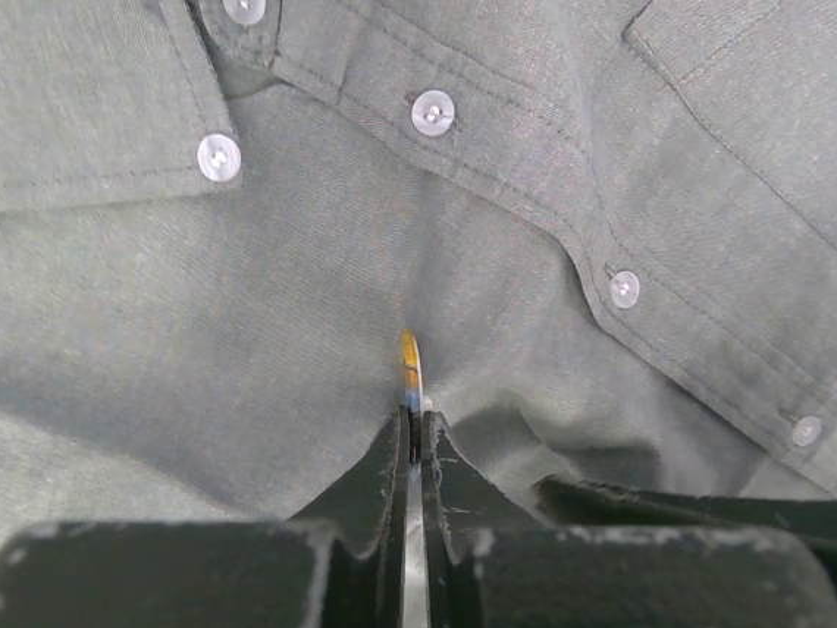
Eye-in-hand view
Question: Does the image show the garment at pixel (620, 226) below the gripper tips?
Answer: no

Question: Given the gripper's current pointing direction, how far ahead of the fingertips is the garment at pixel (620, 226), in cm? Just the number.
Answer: 5.9

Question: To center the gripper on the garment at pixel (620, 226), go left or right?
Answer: right

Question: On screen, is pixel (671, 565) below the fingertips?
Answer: yes

